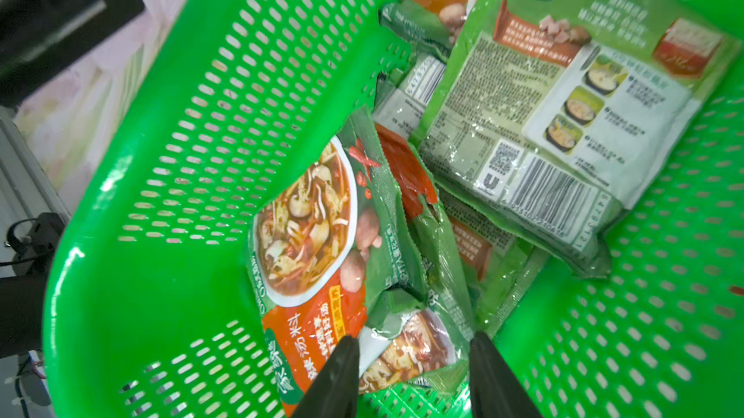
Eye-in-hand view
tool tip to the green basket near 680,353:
3.4 in
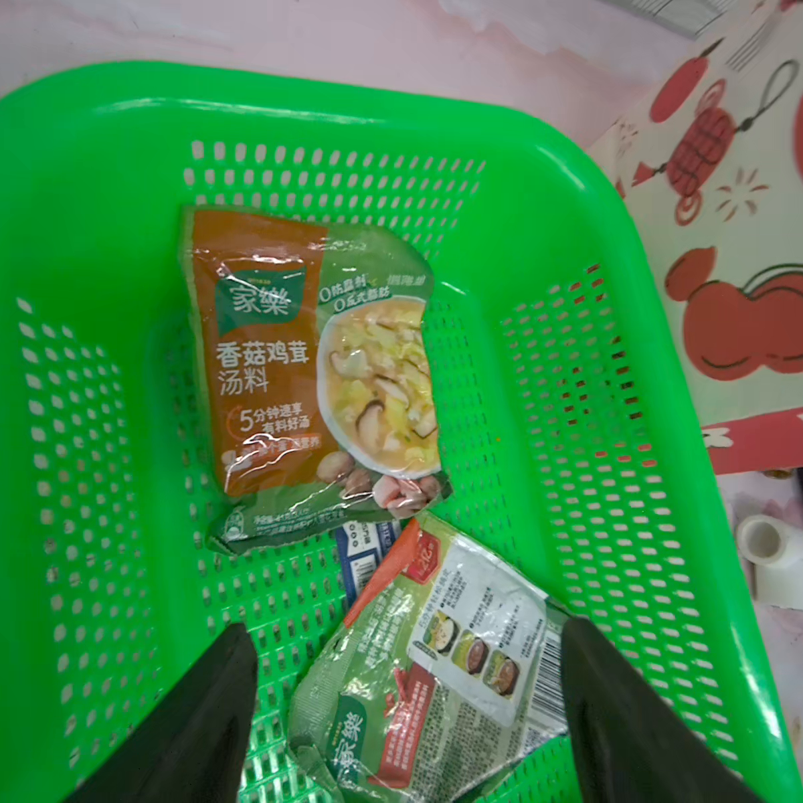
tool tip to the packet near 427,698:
6.1 in
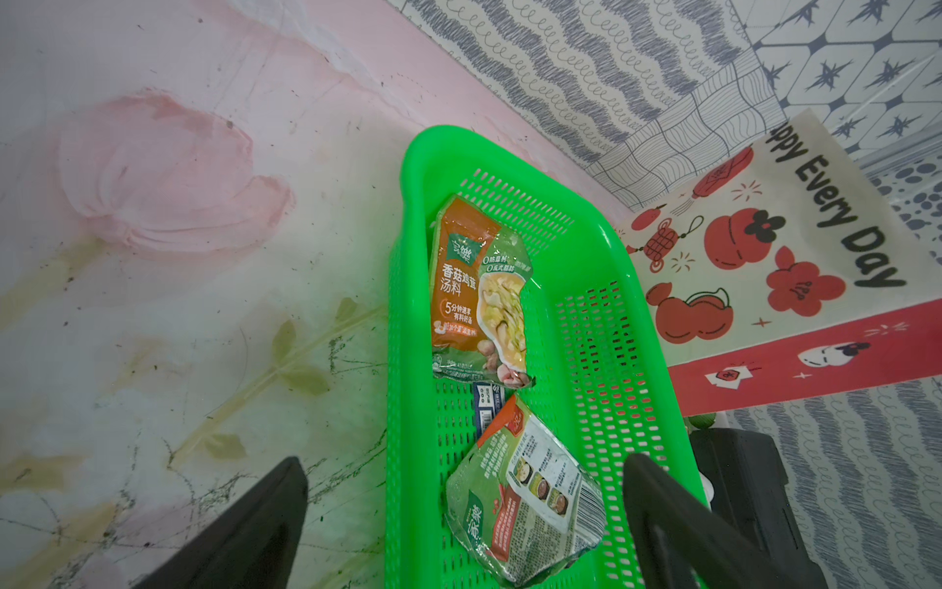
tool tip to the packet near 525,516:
7.9 in
